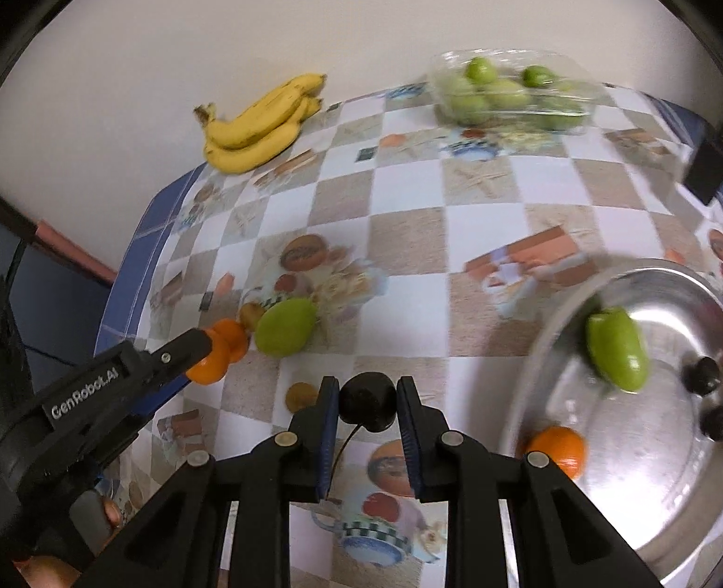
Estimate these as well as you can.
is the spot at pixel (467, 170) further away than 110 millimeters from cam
Yes.
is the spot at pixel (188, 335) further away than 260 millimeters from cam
No.
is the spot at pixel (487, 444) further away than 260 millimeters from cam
No.
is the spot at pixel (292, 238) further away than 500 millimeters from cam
No.
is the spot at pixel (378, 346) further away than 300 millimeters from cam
No.
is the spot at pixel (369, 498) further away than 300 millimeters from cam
No.
